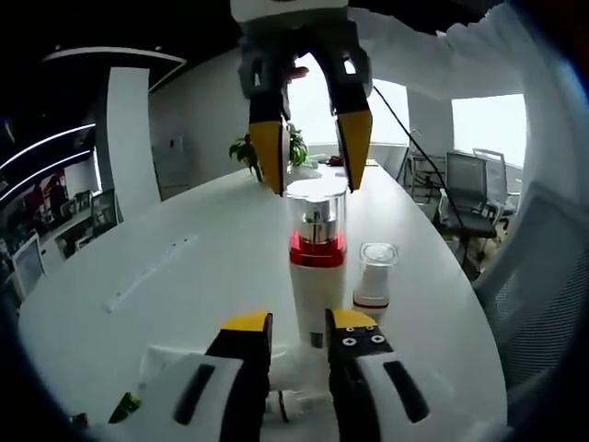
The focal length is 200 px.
Guess how far the spot at x=216, y=80 is from the lens. Give it in m. Roughly is fine. Tell me briefly.
Roughly 2.2 metres.
How much distance separates the camera from the spot at x=419, y=322? Give it in m. Roughly is fine. Answer in a sentence.
The spot at x=419, y=322 sits about 0.2 metres away.
Is it the case that the bottle at pixel x=317, y=267 lies farther from the camera than the spot at x=318, y=177? Reply YES or NO.
NO
Is the spot at x=386, y=323 nearer the camera than the spot at x=225, y=149 is? Reply YES or NO.
YES
